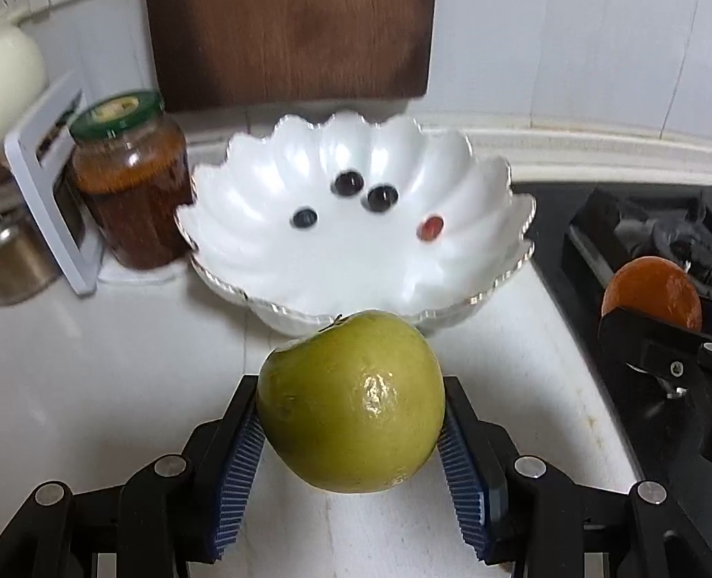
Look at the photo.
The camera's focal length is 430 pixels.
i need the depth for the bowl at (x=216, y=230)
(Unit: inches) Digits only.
13.3

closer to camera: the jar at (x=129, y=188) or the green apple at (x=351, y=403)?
green apple

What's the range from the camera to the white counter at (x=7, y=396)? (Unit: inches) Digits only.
10.2

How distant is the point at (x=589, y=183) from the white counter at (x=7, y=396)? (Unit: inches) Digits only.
25.9

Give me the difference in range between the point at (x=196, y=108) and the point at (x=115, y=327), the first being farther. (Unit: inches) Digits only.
2.4

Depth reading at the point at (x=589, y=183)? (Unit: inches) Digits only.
18.4

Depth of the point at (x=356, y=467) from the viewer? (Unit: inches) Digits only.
3.5

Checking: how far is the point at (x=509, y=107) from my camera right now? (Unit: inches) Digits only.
17.9

